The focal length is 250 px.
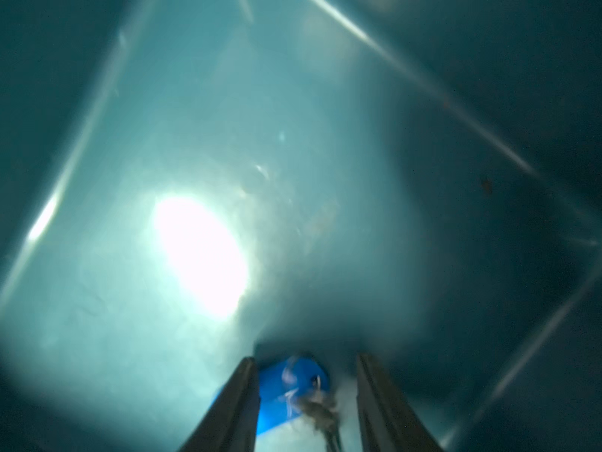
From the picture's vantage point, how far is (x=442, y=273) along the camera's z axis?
0.351ft

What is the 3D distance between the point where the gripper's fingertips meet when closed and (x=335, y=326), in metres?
0.023

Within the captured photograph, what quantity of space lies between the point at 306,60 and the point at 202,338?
4.11 inches

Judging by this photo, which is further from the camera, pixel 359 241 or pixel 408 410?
pixel 359 241

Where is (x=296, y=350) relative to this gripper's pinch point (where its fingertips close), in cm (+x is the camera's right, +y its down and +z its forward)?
(0.1, -0.3, 0.9)

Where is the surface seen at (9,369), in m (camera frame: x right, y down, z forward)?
(-0.111, 0.051, 0.092)

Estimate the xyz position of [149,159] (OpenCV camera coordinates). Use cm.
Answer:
(-5.5, -2.2, 8.9)

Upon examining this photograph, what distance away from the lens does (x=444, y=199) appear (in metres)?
0.104

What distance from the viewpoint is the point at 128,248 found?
0.092 meters

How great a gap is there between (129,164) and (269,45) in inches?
2.50

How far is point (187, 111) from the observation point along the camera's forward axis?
0.088 metres

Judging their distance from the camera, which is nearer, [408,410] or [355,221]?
[408,410]

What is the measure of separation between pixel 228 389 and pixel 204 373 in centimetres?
2.9

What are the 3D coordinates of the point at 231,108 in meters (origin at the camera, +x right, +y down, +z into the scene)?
(-0.025, -0.039, 0.089)

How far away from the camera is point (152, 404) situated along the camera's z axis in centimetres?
9.9

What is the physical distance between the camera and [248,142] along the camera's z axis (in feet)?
0.299

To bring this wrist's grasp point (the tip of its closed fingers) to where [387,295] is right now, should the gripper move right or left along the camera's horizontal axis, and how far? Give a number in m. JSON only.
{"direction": "right", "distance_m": 0.038}

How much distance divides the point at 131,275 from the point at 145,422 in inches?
2.22

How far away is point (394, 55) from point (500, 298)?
101 millimetres

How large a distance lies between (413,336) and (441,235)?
4.1 cm

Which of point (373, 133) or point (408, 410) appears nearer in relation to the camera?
point (408, 410)

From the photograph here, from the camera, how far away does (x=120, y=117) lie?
0.284ft

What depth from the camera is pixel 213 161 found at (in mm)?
91

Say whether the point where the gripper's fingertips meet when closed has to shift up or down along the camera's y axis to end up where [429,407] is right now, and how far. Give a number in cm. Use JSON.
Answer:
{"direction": "down", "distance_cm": 2.2}

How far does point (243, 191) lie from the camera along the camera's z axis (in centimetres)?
9.3
